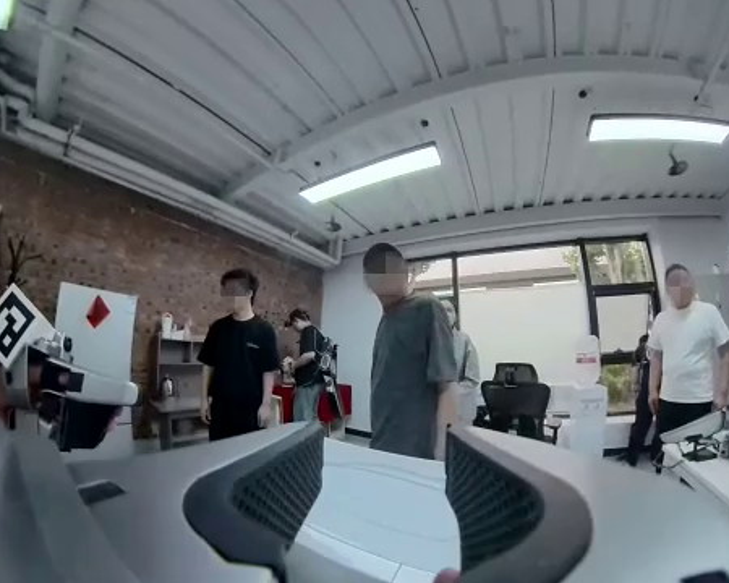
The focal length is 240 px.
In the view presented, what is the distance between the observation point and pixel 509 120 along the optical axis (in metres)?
1.47

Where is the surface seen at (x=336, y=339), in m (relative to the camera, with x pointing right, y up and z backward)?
(-0.446, -0.738, -3.754)

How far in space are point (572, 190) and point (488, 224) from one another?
41.98 inches

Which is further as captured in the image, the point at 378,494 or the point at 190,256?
the point at 190,256

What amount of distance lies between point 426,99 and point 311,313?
3.12m

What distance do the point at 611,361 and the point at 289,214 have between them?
14.595 ft

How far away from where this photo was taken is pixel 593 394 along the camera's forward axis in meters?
1.60

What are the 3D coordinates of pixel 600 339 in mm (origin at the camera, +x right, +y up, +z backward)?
(2785, -536, -2118)

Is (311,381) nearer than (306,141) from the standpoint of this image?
No

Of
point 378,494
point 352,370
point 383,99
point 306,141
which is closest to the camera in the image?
point 378,494

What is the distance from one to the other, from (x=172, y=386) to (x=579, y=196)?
15.397ft

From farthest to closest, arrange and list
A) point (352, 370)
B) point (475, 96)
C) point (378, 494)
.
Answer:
point (352, 370) > point (475, 96) > point (378, 494)

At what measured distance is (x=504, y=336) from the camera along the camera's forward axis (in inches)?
107.63

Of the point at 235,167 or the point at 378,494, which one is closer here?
the point at 378,494

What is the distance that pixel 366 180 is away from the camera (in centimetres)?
185.1

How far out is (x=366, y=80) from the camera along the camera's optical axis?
1354 mm

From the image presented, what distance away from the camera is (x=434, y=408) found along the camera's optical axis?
0.78 m

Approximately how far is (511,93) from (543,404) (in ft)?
6.68

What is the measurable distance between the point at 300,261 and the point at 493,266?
2.76 meters

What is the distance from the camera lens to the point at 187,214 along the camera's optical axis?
2.32m

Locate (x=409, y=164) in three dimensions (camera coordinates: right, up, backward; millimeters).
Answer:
(304, 914, -1635)

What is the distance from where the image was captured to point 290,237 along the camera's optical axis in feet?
9.68

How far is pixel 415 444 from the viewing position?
0.76m
